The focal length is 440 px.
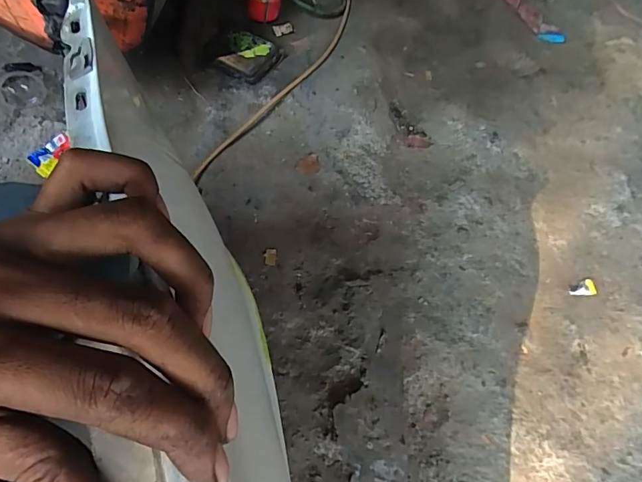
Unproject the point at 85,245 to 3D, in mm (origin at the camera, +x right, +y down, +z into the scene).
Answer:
(-77, 2, 135)

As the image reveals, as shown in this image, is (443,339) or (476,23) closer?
(443,339)

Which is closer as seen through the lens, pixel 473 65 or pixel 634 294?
pixel 634 294

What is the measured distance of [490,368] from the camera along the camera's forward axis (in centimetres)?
70.1

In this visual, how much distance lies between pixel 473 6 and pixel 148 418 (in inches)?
45.63

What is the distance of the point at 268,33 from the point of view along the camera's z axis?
88.7cm

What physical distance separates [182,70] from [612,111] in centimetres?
86.2

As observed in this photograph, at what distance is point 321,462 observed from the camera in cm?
60.0

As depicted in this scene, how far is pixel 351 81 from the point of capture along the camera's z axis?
864 millimetres

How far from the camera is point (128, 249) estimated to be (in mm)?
139

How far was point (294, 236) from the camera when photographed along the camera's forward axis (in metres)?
0.73

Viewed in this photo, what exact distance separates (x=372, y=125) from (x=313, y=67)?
16.0 cm

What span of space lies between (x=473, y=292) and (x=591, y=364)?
186mm

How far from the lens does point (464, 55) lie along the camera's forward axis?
977 millimetres

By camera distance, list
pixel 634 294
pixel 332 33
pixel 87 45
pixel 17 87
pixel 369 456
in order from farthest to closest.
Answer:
pixel 332 33, pixel 634 294, pixel 17 87, pixel 369 456, pixel 87 45

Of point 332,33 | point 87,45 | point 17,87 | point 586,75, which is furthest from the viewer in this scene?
point 586,75

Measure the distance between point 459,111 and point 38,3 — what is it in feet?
2.67

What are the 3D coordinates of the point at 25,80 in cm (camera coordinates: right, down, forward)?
(-50.6, -27.5, 67.3)

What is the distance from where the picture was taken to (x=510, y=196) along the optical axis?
842 mm

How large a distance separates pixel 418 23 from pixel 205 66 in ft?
1.57

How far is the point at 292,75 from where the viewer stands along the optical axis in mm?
835

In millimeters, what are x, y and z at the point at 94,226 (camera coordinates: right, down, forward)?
(-73, -4, 133)

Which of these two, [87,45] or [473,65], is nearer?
[87,45]
